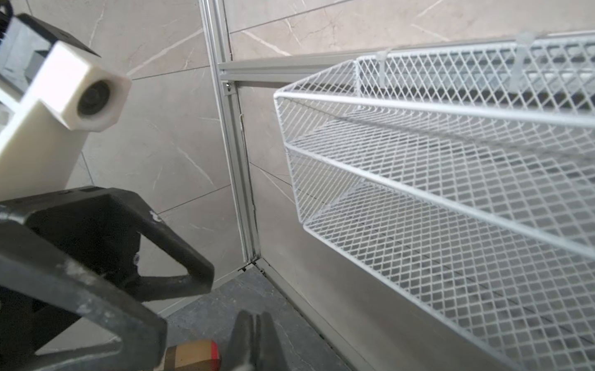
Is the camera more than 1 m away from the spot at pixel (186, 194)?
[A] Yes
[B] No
[B] No
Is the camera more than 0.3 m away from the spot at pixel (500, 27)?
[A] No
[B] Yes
[A] No
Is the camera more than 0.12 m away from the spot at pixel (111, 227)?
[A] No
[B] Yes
[B] Yes
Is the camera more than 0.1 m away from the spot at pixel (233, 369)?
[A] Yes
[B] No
[B] No
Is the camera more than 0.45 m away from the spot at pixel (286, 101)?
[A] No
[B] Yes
[A] No
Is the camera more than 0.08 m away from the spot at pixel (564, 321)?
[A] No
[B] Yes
[B] Yes
